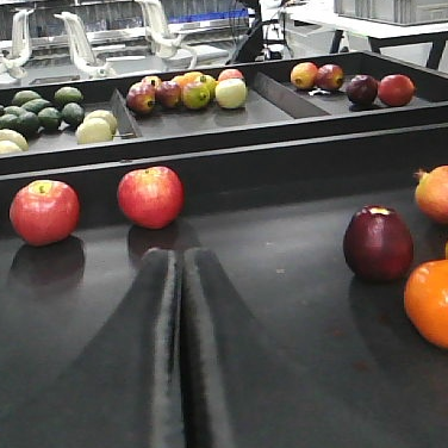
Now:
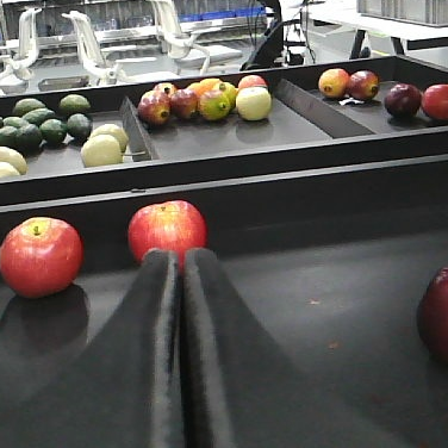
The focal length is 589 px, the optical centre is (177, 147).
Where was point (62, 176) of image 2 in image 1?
[60, 152]
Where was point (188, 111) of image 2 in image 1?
[172, 100]
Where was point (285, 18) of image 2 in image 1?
[264, 18]
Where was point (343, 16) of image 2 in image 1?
[322, 16]
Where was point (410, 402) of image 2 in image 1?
[334, 304]
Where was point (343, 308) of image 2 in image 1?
[292, 246]
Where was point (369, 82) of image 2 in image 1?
[335, 74]
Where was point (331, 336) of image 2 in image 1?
[280, 265]
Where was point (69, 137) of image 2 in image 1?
[64, 124]
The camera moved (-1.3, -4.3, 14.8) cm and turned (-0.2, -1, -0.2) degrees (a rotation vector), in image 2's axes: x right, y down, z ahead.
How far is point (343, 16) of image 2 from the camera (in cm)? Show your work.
In image 1: (322, 16)
Lens distortion: small
With the camera's turn undone = (322, 16) rotated by (0.2, 1, 0.2) degrees = (334, 14)
Disparity in x = 334 − 343 = -9 px, too small to triangulate
Depth ≈ 282.6 cm
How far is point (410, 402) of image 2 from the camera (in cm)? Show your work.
In image 1: (334, 304)
Lens distortion: small
With the camera's turn undone = (334, 304) rotated by (0.2, 1, 0.2) degrees = (344, 303)
Disparity in y = 303 − 402 = -99 px
Pixels from centre = 303 − 147 = 156 px
Depth = (focal length × move down − pixels from centre × move ahead) ÷ disparity = (589 × (-4.3) − 156 × 14.8) ÷ (-99) = (-2532.7 − 2308.8) ÷ (-99) = -4841.5 ÷ (-99) = 48.9 cm
